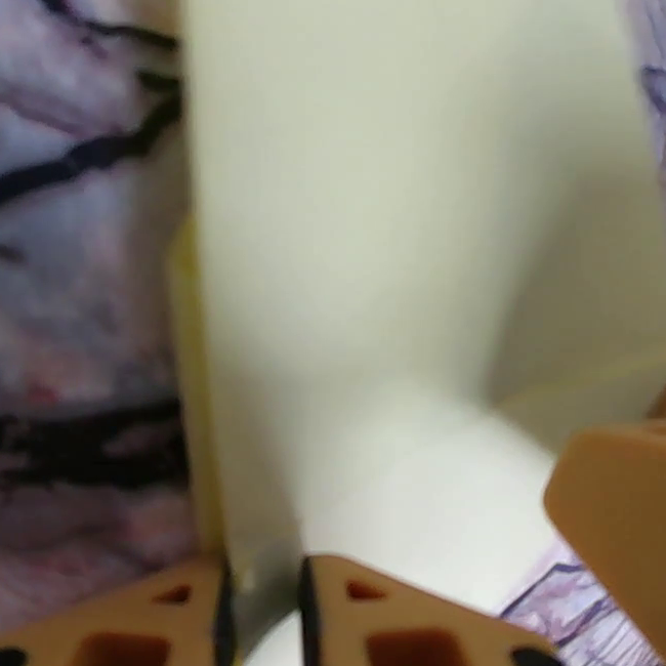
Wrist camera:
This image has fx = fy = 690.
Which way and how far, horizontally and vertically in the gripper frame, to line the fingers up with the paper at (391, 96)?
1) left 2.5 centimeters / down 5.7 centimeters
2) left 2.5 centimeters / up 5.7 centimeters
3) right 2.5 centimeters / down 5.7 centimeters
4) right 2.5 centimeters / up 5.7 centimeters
4
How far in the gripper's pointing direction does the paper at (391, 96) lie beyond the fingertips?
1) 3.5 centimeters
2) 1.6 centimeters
1
